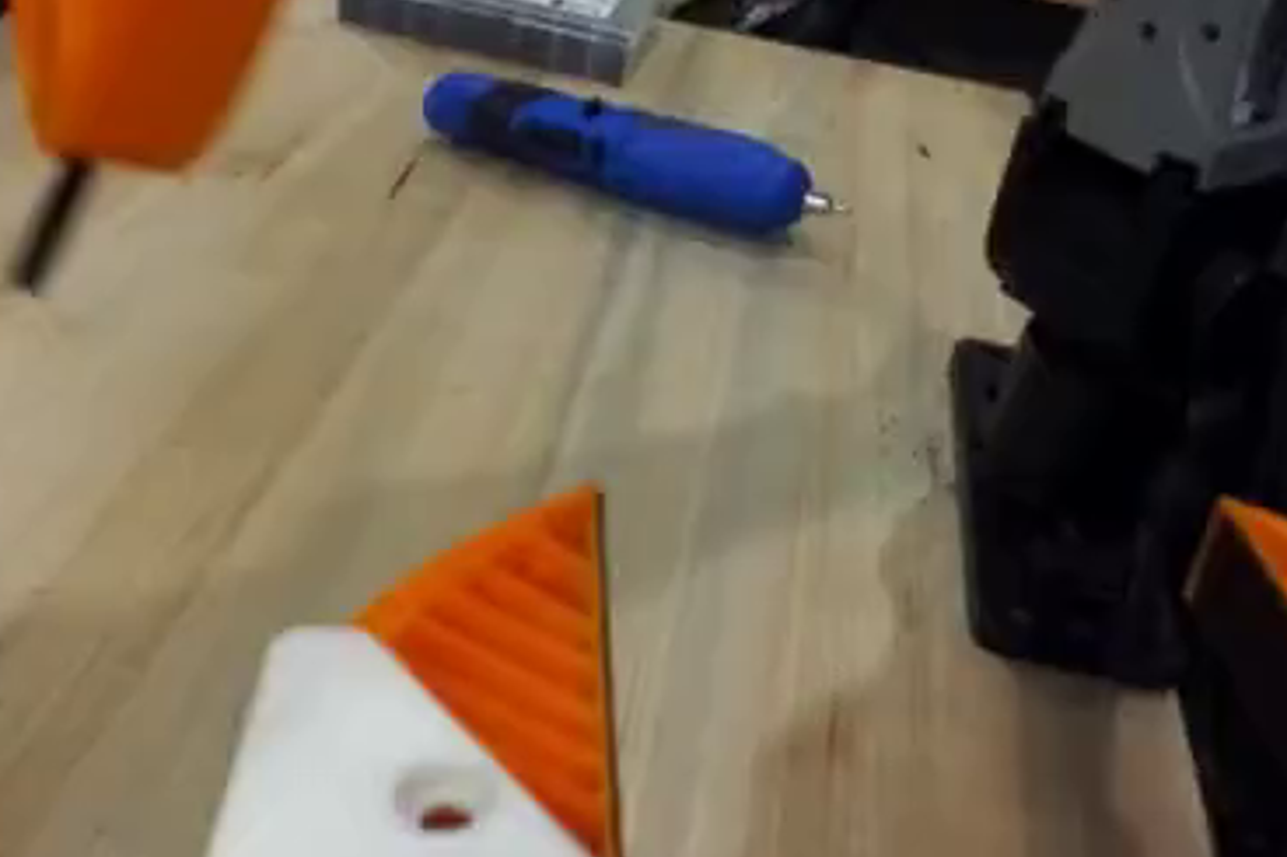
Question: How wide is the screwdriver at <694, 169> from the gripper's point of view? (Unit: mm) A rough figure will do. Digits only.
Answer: 43

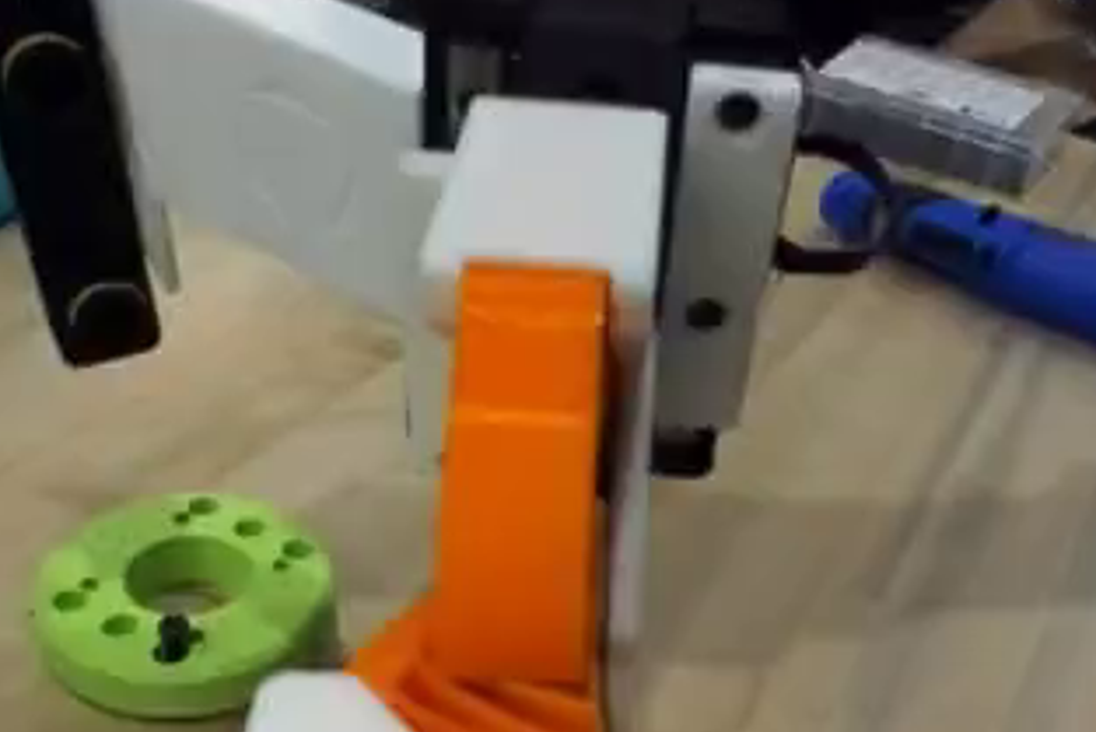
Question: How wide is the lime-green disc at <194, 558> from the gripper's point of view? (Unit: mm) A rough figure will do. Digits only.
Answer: 85

